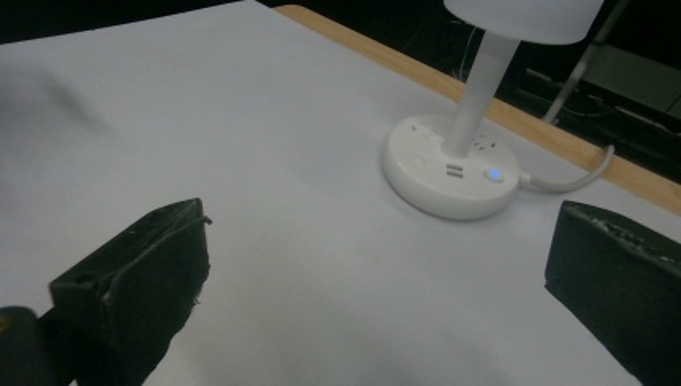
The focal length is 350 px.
Would you say the point at (187,230) or the point at (561,57) is farther from the camera? The point at (561,57) is further.
The point at (307,28) and the point at (411,184): which is further from the camera? The point at (307,28) is further.
Please determine how far apart the point at (411,184) and the point at (561,57) are. About 184.2 cm.
Find the real distance, not the image one, between the point at (187,230) and the point at (307,28). Best guess: 52.1 cm.
Is the point at (273,243) at less than 10 cm from the camera? no
Please compute the straight-line distance between the point at (440,197) and the point at (273,243). That's roughly 13.0 cm.
